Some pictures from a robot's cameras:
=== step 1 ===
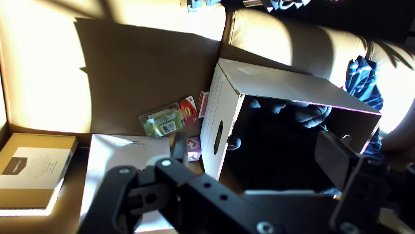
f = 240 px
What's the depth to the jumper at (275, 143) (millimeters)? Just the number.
617
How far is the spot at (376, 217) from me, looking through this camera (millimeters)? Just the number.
75
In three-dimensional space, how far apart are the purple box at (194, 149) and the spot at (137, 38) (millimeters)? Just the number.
393
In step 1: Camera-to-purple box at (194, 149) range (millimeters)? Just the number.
811
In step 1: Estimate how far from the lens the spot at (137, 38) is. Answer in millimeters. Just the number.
635
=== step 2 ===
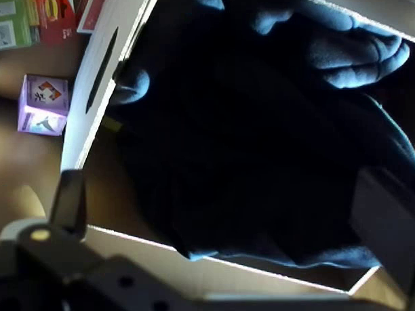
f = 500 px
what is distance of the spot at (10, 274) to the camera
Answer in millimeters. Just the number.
106
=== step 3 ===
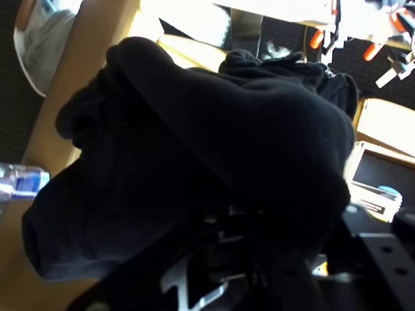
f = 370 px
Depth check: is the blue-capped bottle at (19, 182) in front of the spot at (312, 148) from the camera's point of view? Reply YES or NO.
NO
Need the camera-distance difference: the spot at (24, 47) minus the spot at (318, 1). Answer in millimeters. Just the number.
362
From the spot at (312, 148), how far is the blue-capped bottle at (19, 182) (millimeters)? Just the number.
659
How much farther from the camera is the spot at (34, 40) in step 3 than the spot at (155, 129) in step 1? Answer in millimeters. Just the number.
374
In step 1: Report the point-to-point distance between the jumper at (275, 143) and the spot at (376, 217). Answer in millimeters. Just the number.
556
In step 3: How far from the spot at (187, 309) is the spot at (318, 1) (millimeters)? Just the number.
763
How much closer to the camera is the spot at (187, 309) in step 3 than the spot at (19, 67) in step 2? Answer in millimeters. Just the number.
544
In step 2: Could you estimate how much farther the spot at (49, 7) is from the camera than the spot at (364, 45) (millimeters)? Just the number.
133
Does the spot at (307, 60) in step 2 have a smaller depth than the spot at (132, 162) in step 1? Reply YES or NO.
YES
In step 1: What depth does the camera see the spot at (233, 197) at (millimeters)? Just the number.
86
